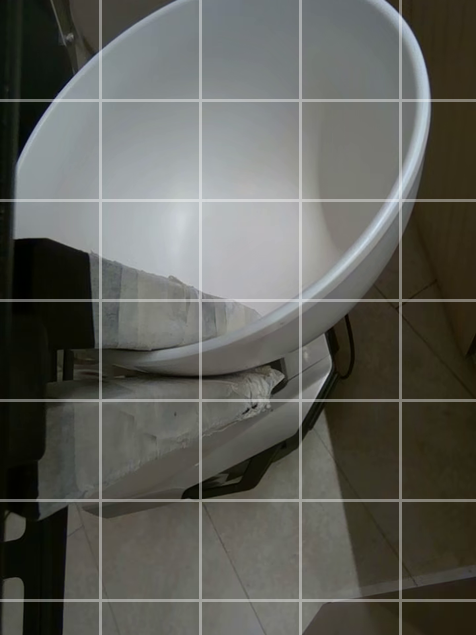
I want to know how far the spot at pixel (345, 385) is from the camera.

approx. 40.8 in

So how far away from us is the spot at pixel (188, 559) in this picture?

approx. 40.7 in

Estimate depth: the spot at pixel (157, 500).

approx. 34.8 in

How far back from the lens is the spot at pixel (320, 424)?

approx. 40.4 in

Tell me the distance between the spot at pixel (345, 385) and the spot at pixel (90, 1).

approx. 43.0 in

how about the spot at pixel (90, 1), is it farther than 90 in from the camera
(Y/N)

N

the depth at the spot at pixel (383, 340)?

approx. 40.9 in

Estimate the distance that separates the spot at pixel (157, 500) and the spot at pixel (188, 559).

approx. 10.4 in

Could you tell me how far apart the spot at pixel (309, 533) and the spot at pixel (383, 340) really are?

approx. 18.9 in

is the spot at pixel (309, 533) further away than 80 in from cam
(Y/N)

N

